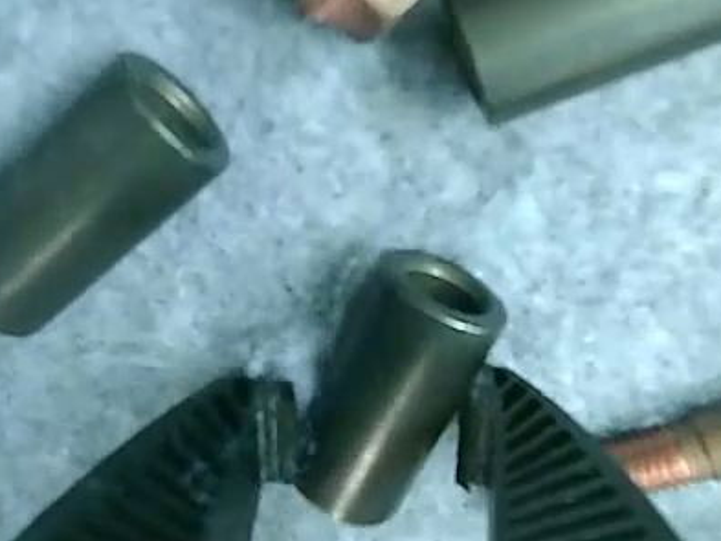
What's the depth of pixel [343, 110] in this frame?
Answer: 10.1 cm.
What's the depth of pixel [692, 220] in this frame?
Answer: 11.0 cm.
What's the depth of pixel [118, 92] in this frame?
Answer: 8.7 cm.
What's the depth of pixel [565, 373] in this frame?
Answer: 12.0 cm.
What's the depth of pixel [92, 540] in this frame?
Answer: 8.7 cm.
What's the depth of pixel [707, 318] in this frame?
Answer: 11.7 cm.
